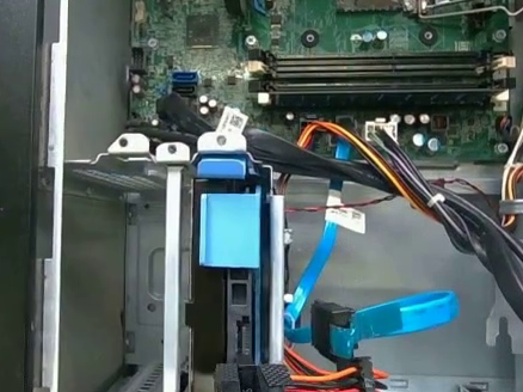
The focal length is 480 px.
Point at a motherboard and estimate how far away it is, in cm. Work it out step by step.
Location: (277, 16)
Edges: (133, 38), (510, 38)
Span in the image = 510 - 133 = 377 px
Physical span ≈ 24.3 cm
Depth = focal length × physical span / span in the image = 480 × 24.3 / 377 = 30.9 cm
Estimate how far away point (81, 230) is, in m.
0.247
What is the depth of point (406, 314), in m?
0.168
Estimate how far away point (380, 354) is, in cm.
31.2
